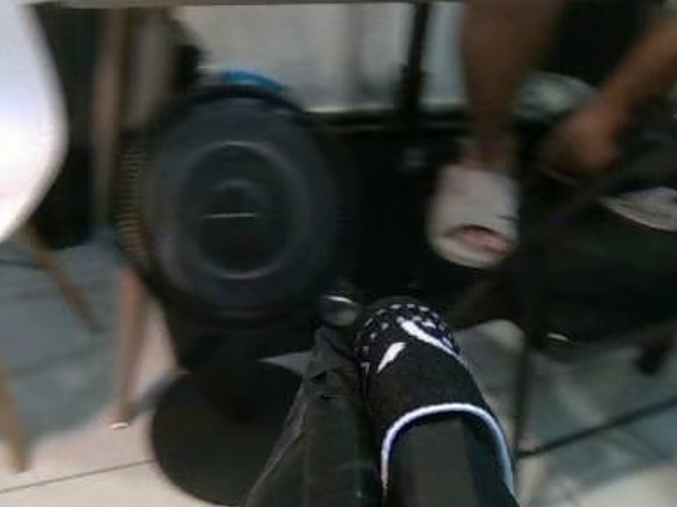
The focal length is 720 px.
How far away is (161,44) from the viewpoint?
3.090 feet

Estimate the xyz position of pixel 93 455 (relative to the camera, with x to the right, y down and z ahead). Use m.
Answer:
(-0.393, 0.324, 1.103)

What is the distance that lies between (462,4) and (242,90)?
0.304 m

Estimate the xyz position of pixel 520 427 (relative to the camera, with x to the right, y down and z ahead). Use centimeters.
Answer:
(24.1, 23.2, 95.5)

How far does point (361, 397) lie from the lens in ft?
0.271

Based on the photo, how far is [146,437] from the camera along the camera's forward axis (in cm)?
114.7

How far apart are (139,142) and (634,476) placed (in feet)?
3.021

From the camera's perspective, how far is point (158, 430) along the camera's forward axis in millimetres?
1140

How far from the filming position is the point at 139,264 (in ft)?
2.959

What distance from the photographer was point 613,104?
1.133 metres

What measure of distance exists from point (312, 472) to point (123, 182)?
0.884 m

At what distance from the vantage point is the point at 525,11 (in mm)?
902

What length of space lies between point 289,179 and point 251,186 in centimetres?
5.0

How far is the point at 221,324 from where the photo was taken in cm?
92.3

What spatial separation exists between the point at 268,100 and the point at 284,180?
102 millimetres

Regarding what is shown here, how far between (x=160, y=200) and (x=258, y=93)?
7.17 inches

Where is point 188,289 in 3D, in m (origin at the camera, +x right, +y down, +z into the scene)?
(-0.194, 0.046, 0.905)

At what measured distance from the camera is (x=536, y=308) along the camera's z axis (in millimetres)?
908
